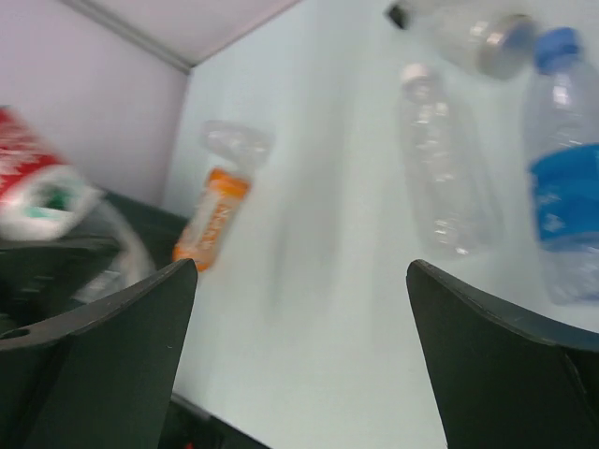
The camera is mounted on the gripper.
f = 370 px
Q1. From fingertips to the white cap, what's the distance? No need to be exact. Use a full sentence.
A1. Distance from the claw tips to the white cap is estimated at 33 centimetres.

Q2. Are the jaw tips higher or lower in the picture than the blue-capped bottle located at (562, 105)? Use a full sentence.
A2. The jaw tips are lower in the picture.

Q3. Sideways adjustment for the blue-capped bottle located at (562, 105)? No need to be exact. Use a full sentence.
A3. To be in line with the blue-capped bottle, the fingertips should slide 20 centimetres right.

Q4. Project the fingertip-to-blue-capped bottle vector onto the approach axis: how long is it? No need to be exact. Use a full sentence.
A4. The gripper's remaining advance to be level with the blue-capped bottle is 17 centimetres.

